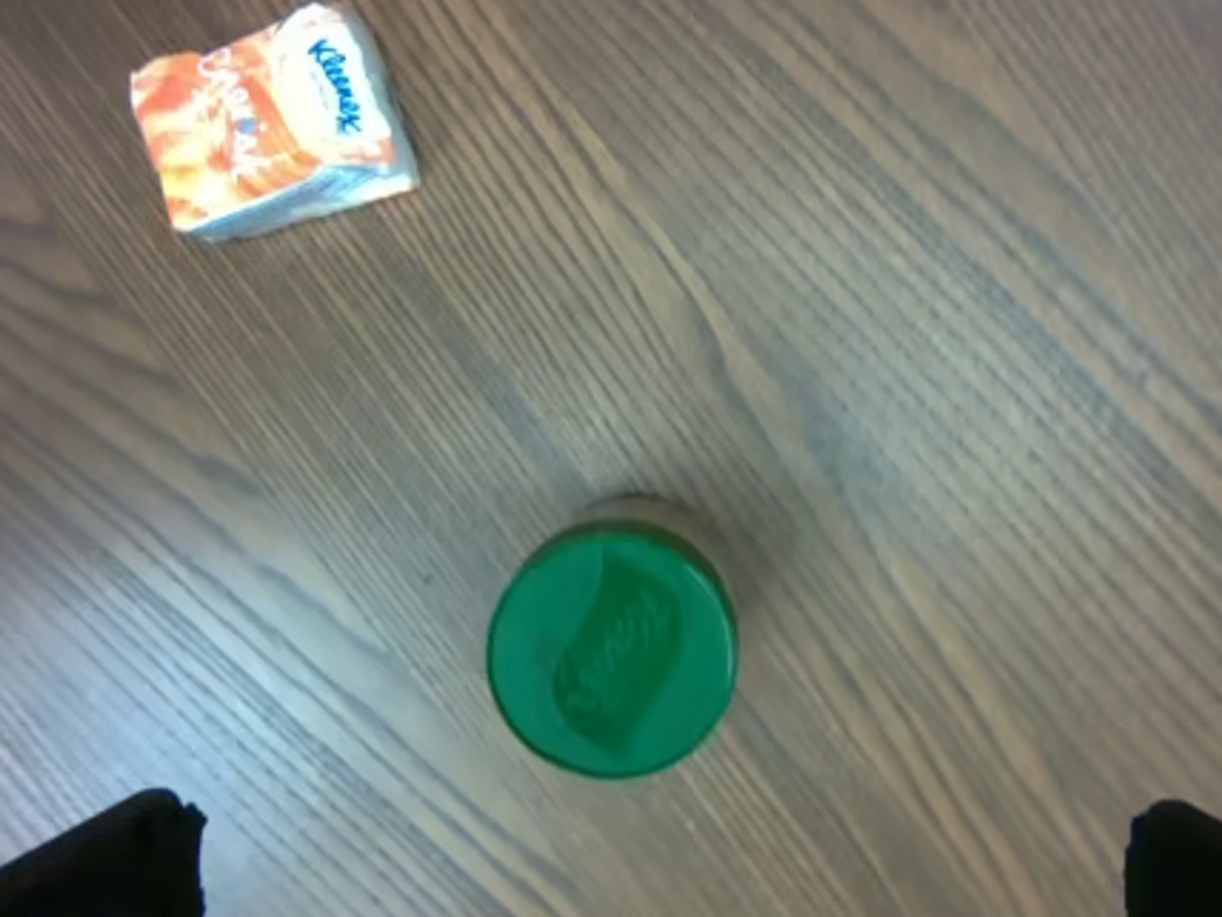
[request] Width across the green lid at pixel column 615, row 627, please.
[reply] About 6.3 centimetres, judging by the image.
